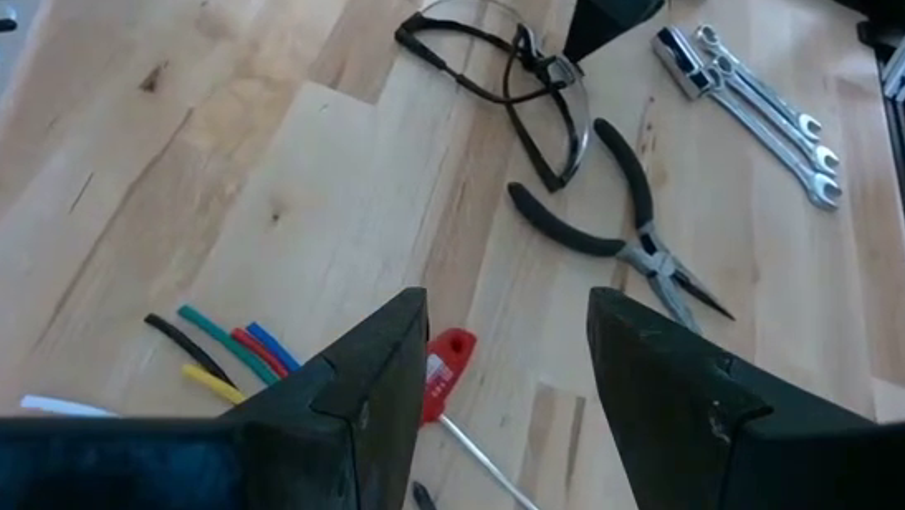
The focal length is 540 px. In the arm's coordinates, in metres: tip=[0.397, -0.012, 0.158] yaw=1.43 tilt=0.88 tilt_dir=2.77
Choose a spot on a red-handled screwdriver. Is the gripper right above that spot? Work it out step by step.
Red-handled screwdriver: at (450, 350)
Where the gripper would land: (396, 423)
Offset right in the picture ≈ 0.023 m
Offset up in the picture ≈ 0.033 m
Picture right, in the arm's axes = (cos(yaw), sin(yaw)) = (cos(1.43), sin(1.43)) = (0.140, 0.990)
Picture up, in the arm's axes = (-sin(yaw), cos(yaw)) = (-0.990, 0.140)
Move = offset right × picture right + offset up × picture up = 0.023 × (0.140, 0.990) + 0.033 × (-0.990, 0.140) = (-0.029, 0.027) m
New position = tip + move = (0.397, -0.012) + (-0.029, 0.027) = (0.368, 0.015) m
Distance to move = √((-0.029)² + 0.027²) = 0.040 m
Lined up (within 0.02 m)? 0.040 ≥ 0.02, so no
